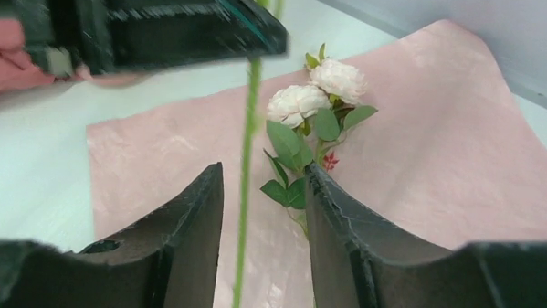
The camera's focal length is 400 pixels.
end effector advance needed to reach the pink sheet seen at 447,165 (metres): 0.176
the pink sheet seen at 447,165 lateral offset from the fingertips (metres): 0.214 right
